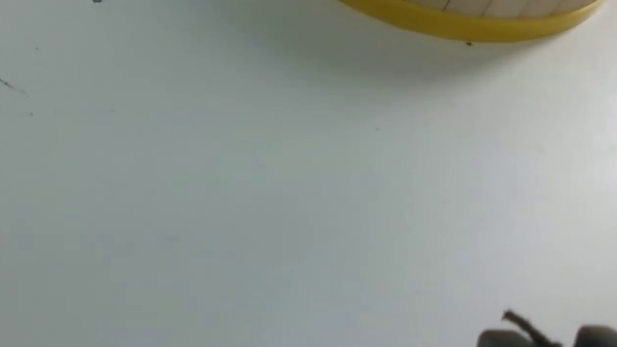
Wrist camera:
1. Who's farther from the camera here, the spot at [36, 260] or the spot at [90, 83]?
the spot at [90, 83]
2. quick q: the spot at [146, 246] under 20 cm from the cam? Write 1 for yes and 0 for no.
0
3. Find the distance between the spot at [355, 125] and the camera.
38.8 cm
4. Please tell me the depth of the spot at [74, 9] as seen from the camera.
37.9 cm
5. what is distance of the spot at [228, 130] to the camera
36.7 cm
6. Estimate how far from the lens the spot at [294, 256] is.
34.3 cm
